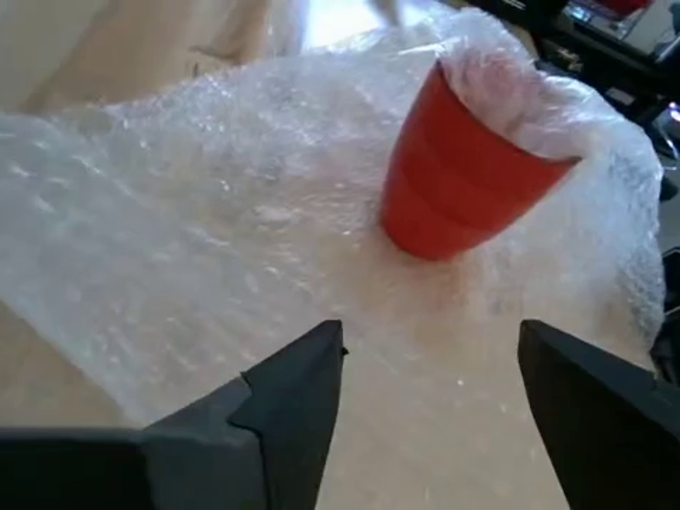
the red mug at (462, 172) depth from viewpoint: 215 millimeters
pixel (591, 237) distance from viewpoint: 367 millimeters
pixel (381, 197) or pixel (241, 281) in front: pixel (241, 281)
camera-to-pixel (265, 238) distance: 255 millimeters
